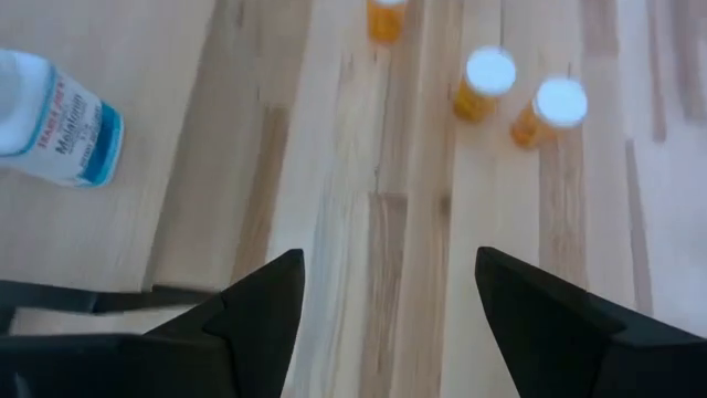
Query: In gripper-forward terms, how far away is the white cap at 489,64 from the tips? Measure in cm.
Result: 24.9 centimeters
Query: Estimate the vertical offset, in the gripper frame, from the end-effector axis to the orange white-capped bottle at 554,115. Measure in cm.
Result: 2.1 centimeters up
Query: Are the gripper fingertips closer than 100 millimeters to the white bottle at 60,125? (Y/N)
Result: N
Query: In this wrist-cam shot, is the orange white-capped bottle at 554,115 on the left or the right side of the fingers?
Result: right
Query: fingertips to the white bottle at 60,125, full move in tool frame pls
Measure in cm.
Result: 15.4 centimeters left; 3.2 centimeters up; 7.6 centimeters forward
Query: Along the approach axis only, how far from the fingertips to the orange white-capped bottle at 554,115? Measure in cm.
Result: 22.1 centimeters
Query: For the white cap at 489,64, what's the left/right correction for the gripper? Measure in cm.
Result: 10.9 centimeters right
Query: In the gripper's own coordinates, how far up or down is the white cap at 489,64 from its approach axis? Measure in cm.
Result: 6.3 centimeters up
